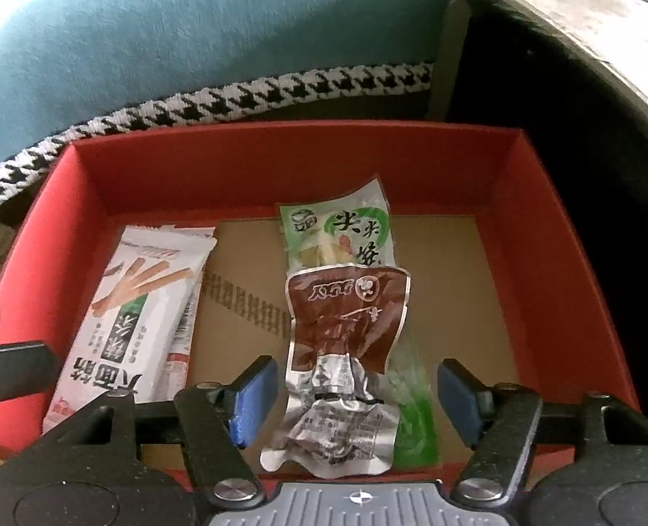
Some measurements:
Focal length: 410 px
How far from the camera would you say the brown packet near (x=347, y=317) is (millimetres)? That's 200 mm.
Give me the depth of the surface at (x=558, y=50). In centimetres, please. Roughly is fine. Its depth is about 16 cm.
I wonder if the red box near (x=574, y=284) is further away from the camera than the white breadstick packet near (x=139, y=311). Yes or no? No
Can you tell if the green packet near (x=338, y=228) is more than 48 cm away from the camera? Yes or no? No
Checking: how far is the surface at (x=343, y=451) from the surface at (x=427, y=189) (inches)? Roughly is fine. About 7 in.
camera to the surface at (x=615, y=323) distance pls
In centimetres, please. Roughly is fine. Somewhere near 18 cm.
